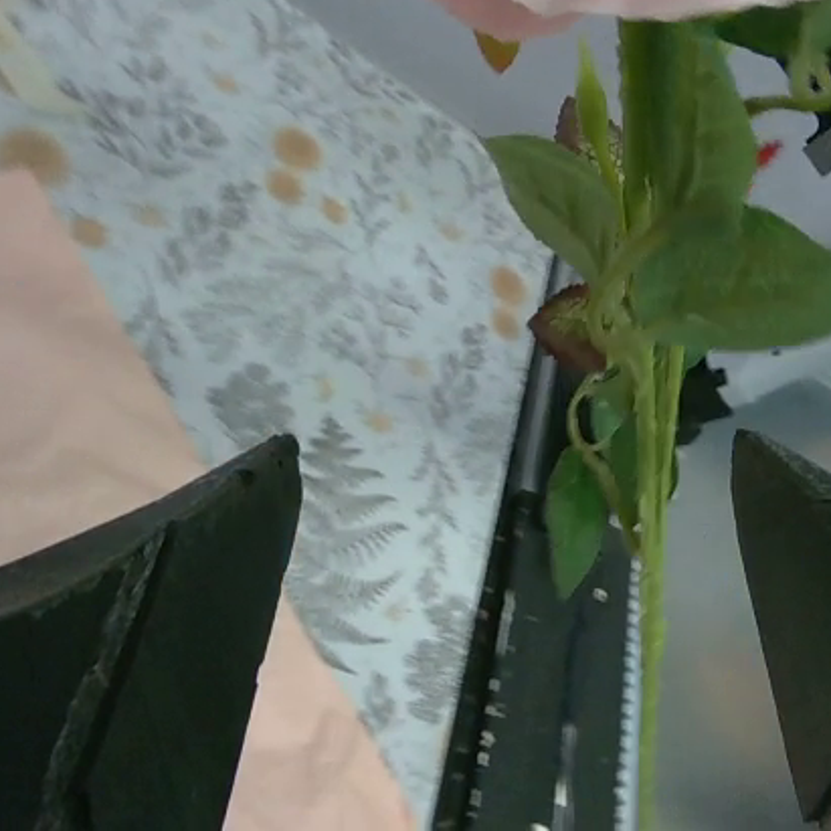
How far away does the salmon-pink matte paper sheet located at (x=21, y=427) sit from the point where this was shot in mm? -> 395 millimetres
Please report the left/right offset of the salmon-pink matte paper sheet from the gripper. [mm] -> 249 millimetres left
